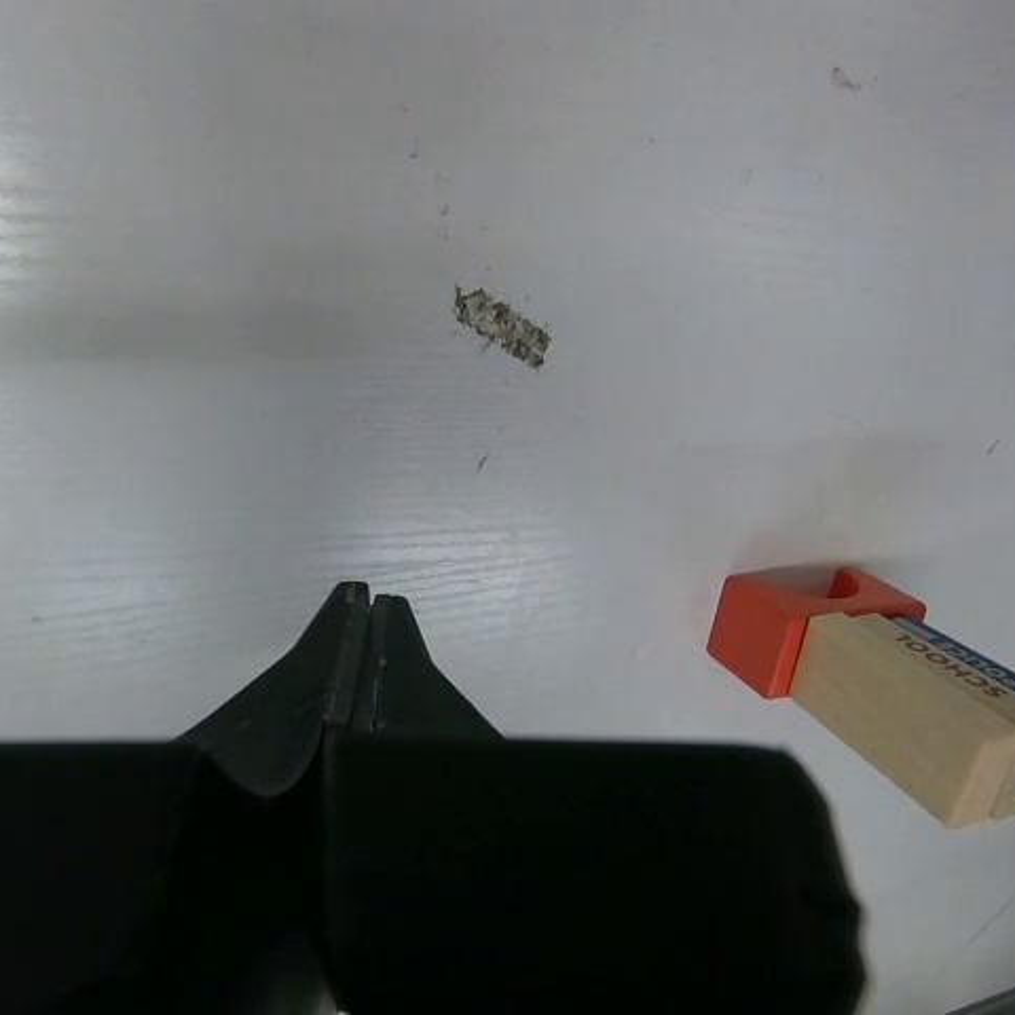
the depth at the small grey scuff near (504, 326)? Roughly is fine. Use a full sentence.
The small grey scuff near (504, 326) lies at roughly 21 centimeters from the camera.
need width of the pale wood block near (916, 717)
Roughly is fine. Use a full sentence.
Edge to edge, the pale wood block near (916, 717) spans 3 centimeters.
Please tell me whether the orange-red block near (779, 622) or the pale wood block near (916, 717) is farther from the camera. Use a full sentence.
Given the orange-red block near (779, 622) and the pale wood block near (916, 717), the farther one from the lens is the orange-red block.
